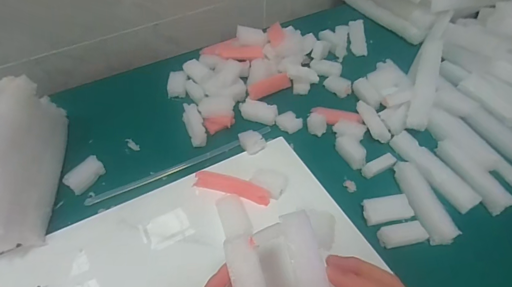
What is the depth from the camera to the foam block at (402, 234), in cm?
39.5
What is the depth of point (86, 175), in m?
0.441
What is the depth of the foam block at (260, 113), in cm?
52.6
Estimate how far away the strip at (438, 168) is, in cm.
45.5
